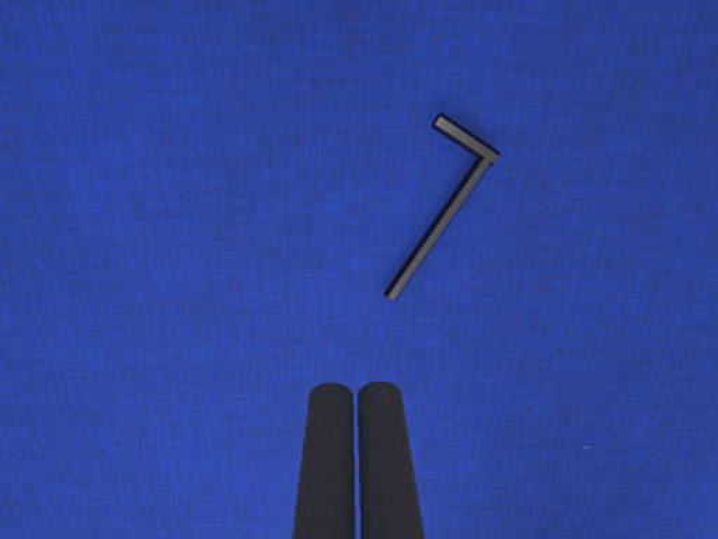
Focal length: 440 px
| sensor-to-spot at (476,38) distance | 0.159 m |
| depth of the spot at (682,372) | 0.221 m |
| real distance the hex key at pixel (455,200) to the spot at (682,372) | 0.154 m |
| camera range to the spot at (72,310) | 0.195 m |
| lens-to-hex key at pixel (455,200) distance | 0.176 m |
